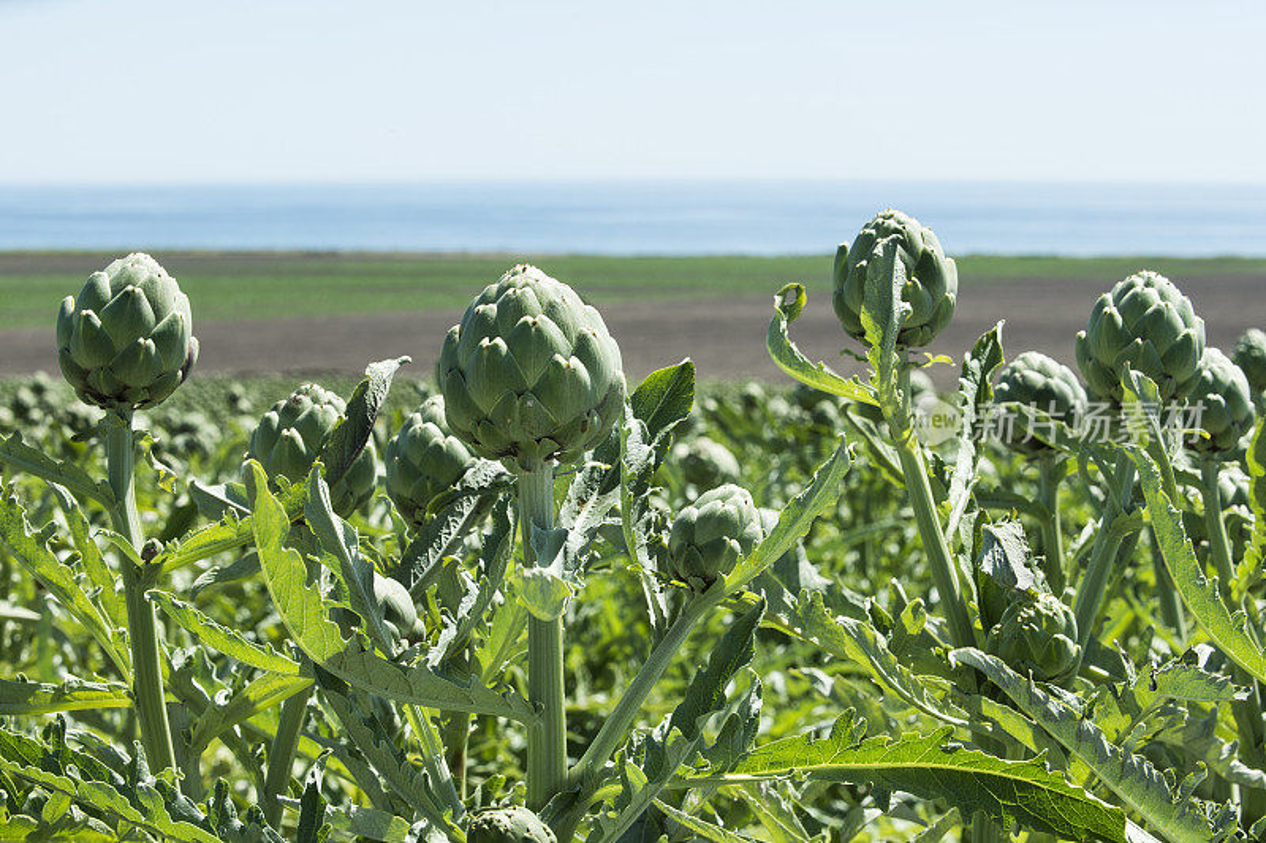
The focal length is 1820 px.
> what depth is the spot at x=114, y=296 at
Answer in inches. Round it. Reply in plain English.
The spot at x=114, y=296 appears at a camera distance of 47 inches.
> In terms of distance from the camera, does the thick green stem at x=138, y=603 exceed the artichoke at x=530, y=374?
Yes.
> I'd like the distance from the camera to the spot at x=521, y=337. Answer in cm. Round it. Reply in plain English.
Measured from the camera, the spot at x=521, y=337 is 101 centimetres away.
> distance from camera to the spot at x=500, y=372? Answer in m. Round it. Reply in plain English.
The spot at x=500, y=372 appears at a camera distance of 1.01 metres.
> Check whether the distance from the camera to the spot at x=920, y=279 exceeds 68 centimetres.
Yes.
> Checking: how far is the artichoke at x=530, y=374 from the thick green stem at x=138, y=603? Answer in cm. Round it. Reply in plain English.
A string stretched from the artichoke at x=530, y=374 to the thick green stem at x=138, y=603 would measure 37 centimetres.
